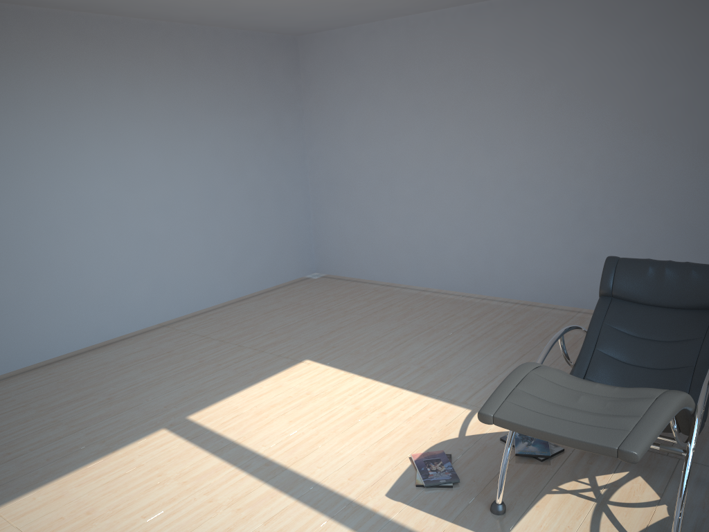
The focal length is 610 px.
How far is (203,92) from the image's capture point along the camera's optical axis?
6.31 meters

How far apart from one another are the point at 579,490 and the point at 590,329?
0.98 metres

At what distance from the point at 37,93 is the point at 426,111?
3.64 meters

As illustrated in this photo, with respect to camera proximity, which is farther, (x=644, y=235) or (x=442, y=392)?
(x=644, y=235)

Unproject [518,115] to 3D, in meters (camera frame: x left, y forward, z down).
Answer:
(-1.57, 5.85, -1.43)

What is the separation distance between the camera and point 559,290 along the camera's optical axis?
19.5ft

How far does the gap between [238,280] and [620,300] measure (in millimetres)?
4307

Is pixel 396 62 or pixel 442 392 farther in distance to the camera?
pixel 396 62

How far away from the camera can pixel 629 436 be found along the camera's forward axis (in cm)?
223

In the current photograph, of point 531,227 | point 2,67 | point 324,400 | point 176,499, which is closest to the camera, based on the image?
point 176,499

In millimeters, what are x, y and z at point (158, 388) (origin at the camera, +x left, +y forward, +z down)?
(1488, 4653, 931)

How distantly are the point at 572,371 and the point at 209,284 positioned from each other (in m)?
4.21

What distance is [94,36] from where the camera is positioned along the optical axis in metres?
5.36

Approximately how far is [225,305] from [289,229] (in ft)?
4.24

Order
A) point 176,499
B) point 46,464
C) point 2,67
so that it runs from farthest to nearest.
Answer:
point 2,67 → point 46,464 → point 176,499

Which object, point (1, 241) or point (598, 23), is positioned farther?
point (598, 23)

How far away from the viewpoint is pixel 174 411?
4250 mm

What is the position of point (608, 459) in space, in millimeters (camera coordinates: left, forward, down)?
(-1387, 3357, 1058)

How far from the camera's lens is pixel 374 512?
301 centimetres

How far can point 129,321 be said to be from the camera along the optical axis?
589cm

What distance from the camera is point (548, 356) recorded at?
4843 mm

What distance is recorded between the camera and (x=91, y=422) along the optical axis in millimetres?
4165

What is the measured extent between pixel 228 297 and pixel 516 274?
311 centimetres
